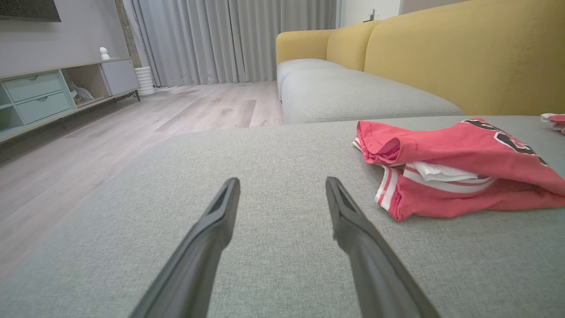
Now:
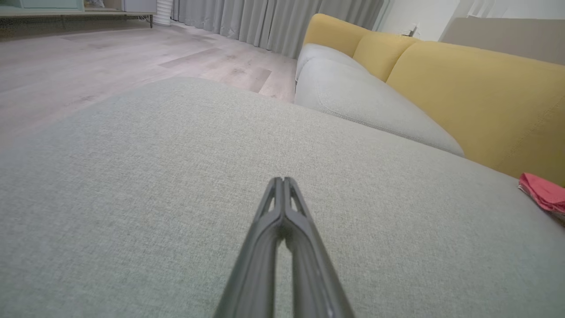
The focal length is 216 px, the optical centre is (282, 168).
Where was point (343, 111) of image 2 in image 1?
[326, 114]
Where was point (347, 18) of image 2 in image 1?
[308, 27]
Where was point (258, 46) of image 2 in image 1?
[237, 81]
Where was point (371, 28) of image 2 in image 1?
[333, 27]
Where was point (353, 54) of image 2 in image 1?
[326, 57]
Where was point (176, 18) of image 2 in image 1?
[159, 85]
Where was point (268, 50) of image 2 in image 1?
[248, 82]
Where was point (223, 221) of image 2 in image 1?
[221, 261]
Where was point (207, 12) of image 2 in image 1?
[184, 69]
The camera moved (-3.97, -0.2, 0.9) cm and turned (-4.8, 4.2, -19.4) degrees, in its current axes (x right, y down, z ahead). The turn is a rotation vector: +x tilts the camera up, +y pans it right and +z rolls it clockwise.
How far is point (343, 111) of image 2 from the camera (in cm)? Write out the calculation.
Match in image 1: (326, 114)
Lens distortion: small
Without the rotation = (326, 114) rotated by (4.8, -4.2, 19.4) degrees = (329, 111)
Parallax in x = 329 - 343 = -14 px
Pixels from centre = 329 - 282 = 47 px
Depth = (focal length × move right - pixels from centre × move ahead) / parallax = (216 × (-3.97) - 47 × 0.9) / (-14) = (-857.52 - 42.3) / (-14) = -899.82 / (-14) = 64.3 cm
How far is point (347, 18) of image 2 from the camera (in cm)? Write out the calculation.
Match in image 1: (308, 27)
Lens distortion: small
Without the rotation = (308, 27) rotated by (4.8, -4.2, 19.4) degrees = (344, 17)
Parallax in x = 344 - 347 = -3 px, too small to triangulate
Depth ≈ 310.5 cm
